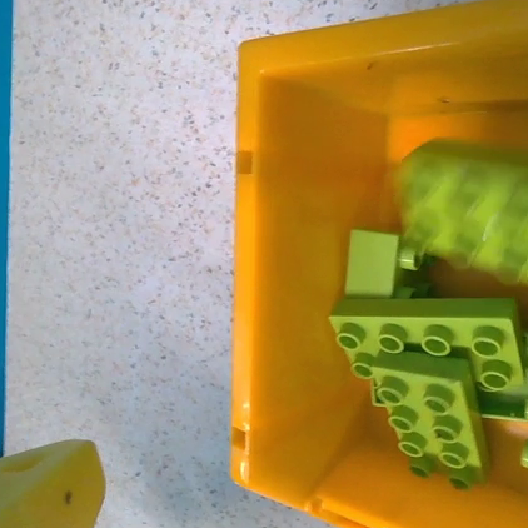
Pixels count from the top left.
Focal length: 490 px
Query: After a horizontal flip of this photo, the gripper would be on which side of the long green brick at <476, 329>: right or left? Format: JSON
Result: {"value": "right"}
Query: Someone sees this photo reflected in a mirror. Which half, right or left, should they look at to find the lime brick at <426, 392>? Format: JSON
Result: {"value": "left"}
